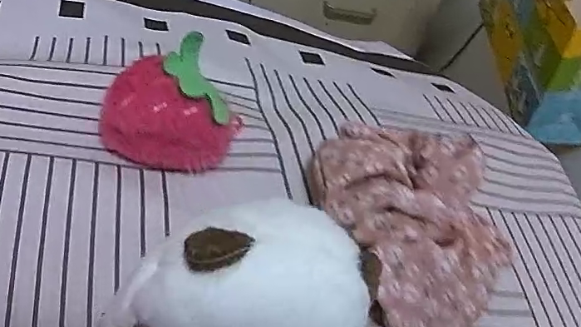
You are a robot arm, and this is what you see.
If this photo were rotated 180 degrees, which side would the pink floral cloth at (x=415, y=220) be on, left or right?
left
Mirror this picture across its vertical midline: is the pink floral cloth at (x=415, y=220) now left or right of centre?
left
